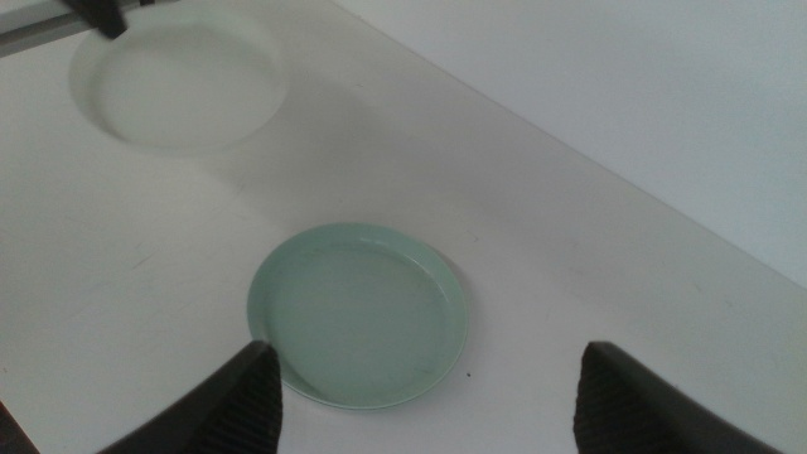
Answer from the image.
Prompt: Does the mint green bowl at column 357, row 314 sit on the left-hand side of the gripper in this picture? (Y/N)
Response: Y

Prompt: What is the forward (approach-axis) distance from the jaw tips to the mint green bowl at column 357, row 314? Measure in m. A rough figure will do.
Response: About 0.34 meters.

